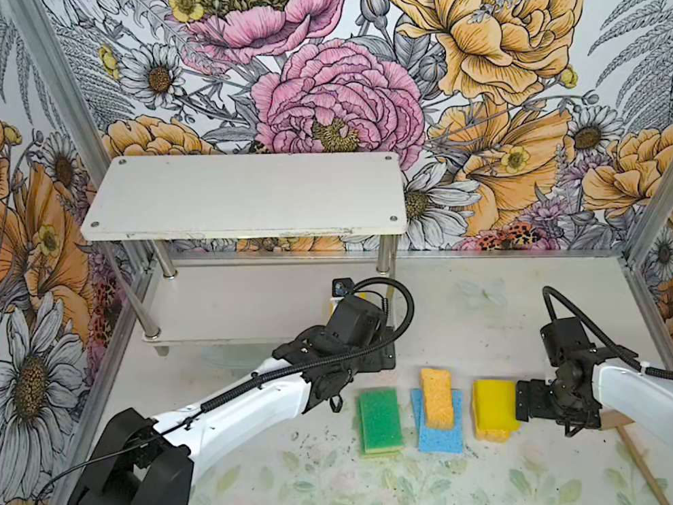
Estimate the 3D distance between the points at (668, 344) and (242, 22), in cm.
108.1
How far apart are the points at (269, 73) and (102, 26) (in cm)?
28.6
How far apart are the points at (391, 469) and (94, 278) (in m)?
0.723
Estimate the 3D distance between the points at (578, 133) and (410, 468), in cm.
74.1
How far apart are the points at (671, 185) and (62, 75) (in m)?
1.230
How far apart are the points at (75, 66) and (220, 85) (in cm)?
25.9
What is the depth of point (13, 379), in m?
0.830
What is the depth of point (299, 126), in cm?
103.4
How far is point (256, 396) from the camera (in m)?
0.554
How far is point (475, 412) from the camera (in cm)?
93.9
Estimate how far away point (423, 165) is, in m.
1.108
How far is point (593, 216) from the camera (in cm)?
121.2
